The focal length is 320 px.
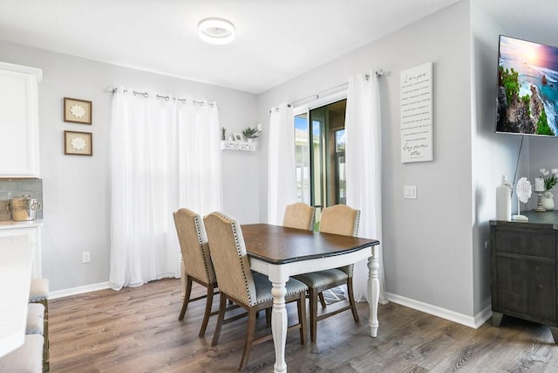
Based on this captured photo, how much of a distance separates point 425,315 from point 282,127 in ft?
9.09

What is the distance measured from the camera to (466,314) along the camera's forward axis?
257 centimetres

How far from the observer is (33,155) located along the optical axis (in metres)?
2.96

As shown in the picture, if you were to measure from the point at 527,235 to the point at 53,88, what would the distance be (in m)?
4.57

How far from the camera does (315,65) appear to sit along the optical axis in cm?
387

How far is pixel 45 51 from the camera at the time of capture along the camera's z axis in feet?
11.0

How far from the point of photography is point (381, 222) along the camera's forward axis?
123 inches

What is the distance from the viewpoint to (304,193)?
4402 millimetres

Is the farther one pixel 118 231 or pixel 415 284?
pixel 118 231

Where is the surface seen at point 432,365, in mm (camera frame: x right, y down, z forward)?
(969, 1126, 2021)

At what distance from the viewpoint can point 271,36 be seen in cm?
313

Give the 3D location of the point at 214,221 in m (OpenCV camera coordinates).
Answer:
(-0.42, 0.23, 2.08)

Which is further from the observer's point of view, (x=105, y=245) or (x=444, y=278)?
(x=105, y=245)

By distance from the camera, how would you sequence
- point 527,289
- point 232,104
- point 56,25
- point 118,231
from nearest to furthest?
point 527,289
point 56,25
point 118,231
point 232,104

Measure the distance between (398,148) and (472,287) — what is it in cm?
132

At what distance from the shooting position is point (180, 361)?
210cm

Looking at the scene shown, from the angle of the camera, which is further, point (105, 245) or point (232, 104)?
point (232, 104)

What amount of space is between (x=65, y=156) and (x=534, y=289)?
4449mm

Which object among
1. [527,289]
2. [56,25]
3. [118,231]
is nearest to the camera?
[527,289]

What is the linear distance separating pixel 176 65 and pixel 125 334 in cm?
291

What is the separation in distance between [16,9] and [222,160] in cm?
263

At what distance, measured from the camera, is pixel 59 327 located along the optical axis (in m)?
2.66

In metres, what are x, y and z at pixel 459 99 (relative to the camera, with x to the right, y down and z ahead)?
(1.46, -0.71, 2.61)
